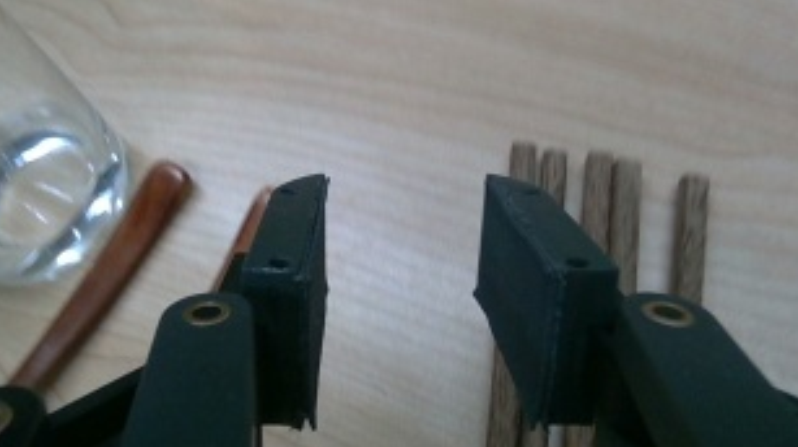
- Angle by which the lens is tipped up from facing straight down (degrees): 23
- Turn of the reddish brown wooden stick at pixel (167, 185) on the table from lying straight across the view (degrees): 63
